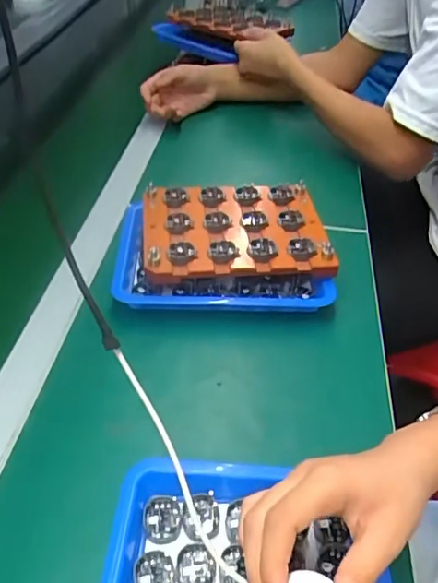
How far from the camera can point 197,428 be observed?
1.421 ft

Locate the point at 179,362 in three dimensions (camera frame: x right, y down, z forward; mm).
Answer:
(-35, 62, 468)

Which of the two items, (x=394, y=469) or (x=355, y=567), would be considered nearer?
(x=355, y=567)

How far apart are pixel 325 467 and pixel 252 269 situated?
24.7 cm

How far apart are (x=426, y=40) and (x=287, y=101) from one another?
0.960ft

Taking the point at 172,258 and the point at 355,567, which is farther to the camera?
the point at 172,258

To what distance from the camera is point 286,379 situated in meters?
0.473

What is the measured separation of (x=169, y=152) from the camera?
79.1 centimetres

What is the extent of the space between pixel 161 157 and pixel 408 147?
345 millimetres

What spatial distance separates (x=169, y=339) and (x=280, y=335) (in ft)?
0.352

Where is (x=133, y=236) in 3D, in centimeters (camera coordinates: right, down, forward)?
(-9.5, -6.1, 59.2)

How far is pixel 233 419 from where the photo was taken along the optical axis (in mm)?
444

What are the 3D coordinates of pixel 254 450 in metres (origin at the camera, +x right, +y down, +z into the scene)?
(0.030, 0.132, 0.435)

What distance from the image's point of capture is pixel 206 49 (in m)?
0.913

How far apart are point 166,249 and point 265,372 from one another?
150 millimetres

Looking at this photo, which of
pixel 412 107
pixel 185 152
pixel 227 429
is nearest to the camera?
pixel 227 429

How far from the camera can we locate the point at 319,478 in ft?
0.927

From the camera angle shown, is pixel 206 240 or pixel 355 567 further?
pixel 206 240

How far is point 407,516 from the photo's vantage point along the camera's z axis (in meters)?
0.284

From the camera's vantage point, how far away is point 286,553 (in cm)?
25.6

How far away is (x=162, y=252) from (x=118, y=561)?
0.266 m

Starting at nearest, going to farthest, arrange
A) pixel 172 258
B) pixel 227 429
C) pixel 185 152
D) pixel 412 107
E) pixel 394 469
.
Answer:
pixel 394 469
pixel 227 429
pixel 172 258
pixel 412 107
pixel 185 152

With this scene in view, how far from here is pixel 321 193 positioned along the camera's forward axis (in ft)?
2.875
